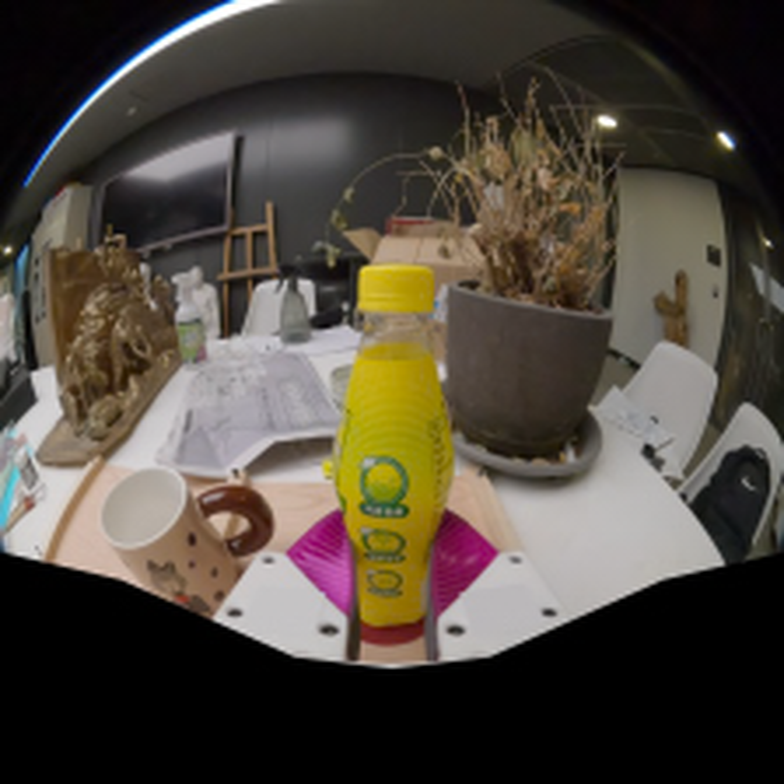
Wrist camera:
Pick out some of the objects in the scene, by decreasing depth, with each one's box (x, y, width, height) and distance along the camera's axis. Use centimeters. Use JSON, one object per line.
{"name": "wooden easel", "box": [217, 203, 63, 133], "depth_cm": 198.7}
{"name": "white chair", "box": [242, 276, 73, 60], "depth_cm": 157.5}
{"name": "gray spray bottle", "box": [276, 266, 36, 77], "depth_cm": 75.3}
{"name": "cardboard box", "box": [343, 220, 140, 140], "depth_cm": 59.2}
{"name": "gray plant pot", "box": [448, 284, 164, 174], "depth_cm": 30.2}
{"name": "beige mug", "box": [102, 469, 171, 147], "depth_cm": 17.3}

